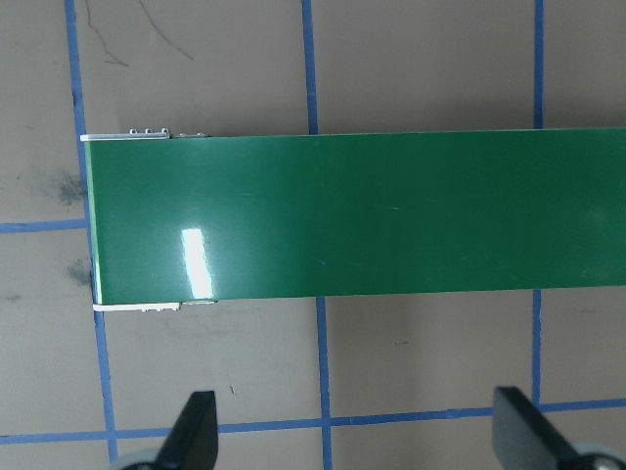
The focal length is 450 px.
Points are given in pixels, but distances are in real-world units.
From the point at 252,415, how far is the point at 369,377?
137 mm

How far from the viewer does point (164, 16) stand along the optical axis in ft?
1.521

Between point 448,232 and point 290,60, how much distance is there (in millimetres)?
240

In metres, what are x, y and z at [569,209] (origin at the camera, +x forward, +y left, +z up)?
(0.427, -0.237, 0.022)

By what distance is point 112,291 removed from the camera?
16.44 inches

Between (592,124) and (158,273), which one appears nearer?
(158,273)

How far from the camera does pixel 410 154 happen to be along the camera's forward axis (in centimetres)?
41.6

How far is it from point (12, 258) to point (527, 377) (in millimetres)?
582

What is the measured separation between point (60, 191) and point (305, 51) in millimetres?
298

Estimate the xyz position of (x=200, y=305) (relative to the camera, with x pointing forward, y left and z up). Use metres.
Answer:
(0.493, 0.129, -0.079)

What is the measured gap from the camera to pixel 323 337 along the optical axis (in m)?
0.500

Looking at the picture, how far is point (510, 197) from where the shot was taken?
1.387 ft

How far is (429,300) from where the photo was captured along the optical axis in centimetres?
50.0

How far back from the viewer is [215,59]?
46.9cm

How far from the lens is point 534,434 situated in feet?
0.383

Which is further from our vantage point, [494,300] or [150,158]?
[494,300]

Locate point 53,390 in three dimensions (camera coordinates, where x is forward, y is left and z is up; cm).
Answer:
(49.8, 29.3, -17.5)

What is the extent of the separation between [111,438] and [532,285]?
477 millimetres

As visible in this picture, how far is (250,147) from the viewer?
410 mm

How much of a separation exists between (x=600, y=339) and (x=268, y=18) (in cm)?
50.6

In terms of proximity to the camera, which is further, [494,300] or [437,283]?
[494,300]
